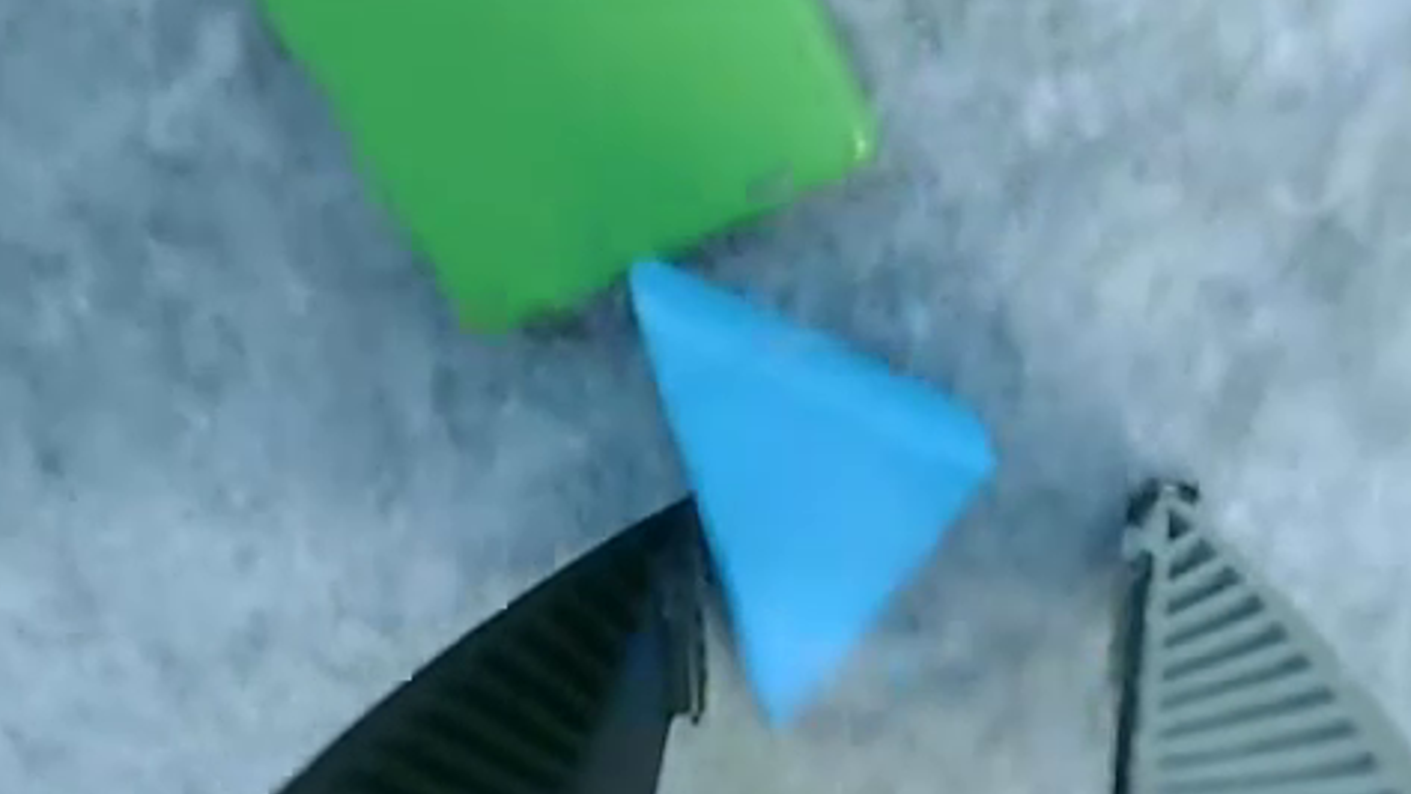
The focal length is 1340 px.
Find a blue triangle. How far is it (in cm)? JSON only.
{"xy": [812, 473], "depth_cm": 10.9}
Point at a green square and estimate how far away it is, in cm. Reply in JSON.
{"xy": [541, 1], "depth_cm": 9.5}
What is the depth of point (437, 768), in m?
0.094
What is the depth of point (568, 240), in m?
0.103
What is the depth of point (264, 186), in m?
0.113
